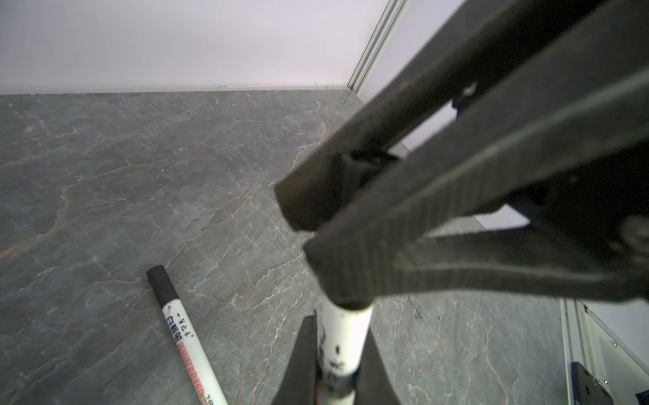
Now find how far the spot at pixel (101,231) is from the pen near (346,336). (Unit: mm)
Around 254 millimeters, point to point.
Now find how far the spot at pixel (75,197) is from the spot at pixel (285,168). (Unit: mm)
Around 225 millimeters, point to point.
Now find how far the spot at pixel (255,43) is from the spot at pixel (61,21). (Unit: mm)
Around 243 millimeters, point to point.
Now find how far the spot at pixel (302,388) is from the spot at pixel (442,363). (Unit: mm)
Around 302 millimeters, point to point.
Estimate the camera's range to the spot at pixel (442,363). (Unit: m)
Close to 0.282 meters.
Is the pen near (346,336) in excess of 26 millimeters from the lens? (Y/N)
Y.
